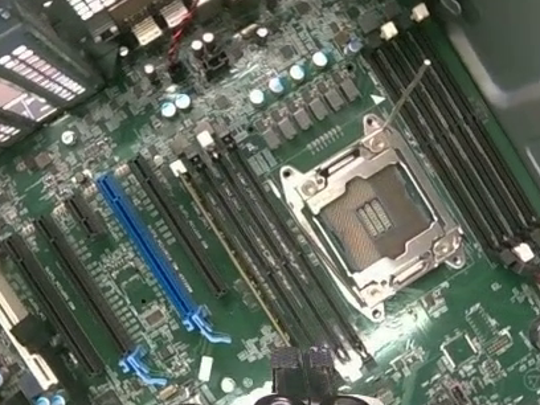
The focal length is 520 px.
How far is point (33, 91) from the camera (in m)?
0.24
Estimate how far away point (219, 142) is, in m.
0.29
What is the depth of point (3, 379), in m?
0.28
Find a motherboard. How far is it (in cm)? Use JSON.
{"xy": [311, 183], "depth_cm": 28.8}
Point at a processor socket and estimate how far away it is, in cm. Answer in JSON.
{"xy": [369, 209], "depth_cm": 29.5}
